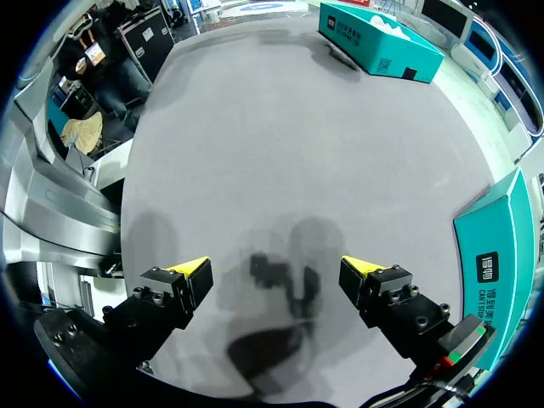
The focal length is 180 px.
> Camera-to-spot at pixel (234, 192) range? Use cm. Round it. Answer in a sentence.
The spot at pixel (234, 192) has a depth from the camera of 26 cm.
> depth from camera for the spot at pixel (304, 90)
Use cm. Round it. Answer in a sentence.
The camera is separated from the spot at pixel (304, 90) by 33 cm.
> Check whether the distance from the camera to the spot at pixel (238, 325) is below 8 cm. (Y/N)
N
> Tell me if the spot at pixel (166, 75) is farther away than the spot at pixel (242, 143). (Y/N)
Y
